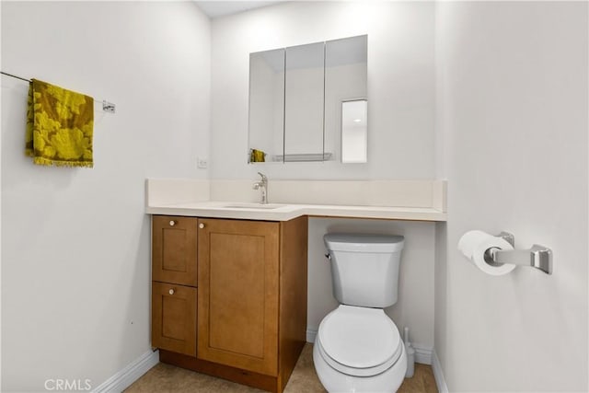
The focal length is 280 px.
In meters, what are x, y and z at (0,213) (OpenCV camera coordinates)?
(-1.06, 0.06, 1.02)

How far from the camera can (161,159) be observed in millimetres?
1784

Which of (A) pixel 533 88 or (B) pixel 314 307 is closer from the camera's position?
(A) pixel 533 88

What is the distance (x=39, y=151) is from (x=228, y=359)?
1.29 m

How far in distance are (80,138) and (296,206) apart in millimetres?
1157

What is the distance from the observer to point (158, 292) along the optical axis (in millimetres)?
1685

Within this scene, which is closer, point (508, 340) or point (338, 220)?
point (508, 340)

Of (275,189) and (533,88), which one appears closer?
(533,88)

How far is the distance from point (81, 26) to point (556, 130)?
5.86ft

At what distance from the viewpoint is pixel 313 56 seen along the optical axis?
78.8 inches

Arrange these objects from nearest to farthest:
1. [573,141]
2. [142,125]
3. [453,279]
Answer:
1. [573,141]
2. [453,279]
3. [142,125]

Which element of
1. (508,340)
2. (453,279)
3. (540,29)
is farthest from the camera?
(453,279)

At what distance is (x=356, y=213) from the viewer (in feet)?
5.14

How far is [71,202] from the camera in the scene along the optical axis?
126cm

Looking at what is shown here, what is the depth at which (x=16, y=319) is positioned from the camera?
1079 millimetres

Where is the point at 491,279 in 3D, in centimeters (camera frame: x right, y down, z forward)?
(58, 24, 83)

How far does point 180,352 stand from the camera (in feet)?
5.38

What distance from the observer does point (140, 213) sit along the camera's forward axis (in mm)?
1646

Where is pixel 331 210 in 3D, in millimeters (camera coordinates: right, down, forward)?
(213, 79, 1620)

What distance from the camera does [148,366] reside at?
5.50 ft

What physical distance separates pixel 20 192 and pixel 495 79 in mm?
1674

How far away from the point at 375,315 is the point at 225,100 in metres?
1.85

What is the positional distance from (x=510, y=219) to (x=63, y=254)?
1.65 m
